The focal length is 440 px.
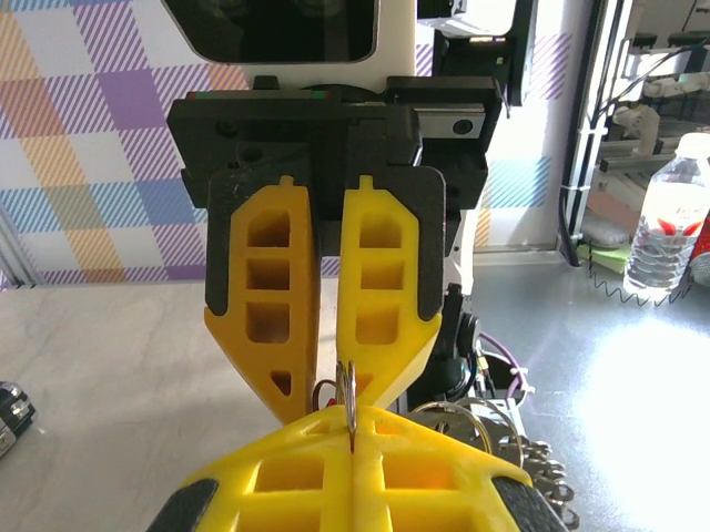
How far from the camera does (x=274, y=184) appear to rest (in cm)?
11.7

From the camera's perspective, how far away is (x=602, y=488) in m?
0.407

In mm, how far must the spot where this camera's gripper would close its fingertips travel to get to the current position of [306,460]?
23

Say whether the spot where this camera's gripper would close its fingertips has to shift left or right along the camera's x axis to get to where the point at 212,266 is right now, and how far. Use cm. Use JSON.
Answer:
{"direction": "left", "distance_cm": 3.5}

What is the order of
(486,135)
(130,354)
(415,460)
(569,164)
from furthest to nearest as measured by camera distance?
1. (569,164)
2. (130,354)
3. (486,135)
4. (415,460)

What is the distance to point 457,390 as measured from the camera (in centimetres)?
49.0

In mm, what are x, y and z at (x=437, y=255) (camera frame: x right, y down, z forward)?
(23, -3, 111)

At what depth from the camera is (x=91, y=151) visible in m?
0.734

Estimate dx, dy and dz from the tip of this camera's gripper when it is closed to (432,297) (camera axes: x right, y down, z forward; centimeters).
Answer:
(2.0, -2.8, 1.5)

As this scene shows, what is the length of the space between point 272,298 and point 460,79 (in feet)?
0.289

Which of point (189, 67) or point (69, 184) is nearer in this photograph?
point (189, 67)

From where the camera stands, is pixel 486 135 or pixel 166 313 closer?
pixel 486 135

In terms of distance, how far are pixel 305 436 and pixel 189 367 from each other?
0.563 m

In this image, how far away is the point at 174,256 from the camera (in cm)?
83.9

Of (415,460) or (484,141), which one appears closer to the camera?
(415,460)

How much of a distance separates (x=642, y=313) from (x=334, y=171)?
0.633 meters

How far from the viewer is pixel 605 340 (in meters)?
0.566

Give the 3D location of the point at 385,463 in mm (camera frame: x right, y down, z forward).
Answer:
(6, 32, 70)

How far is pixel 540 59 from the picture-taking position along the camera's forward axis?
0.614m

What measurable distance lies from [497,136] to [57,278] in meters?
0.883

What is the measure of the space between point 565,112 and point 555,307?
294mm

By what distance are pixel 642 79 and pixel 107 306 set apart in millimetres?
876

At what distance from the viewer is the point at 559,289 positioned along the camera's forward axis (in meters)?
0.663

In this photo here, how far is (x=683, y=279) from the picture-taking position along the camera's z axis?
2.095 ft

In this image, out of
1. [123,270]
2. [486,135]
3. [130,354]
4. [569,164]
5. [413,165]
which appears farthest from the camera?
[123,270]

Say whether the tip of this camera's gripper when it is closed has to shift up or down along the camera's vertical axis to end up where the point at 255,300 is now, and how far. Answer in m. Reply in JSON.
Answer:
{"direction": "up", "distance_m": 0.027}

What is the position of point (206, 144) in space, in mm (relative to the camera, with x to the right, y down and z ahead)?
(-42, -36, 128)
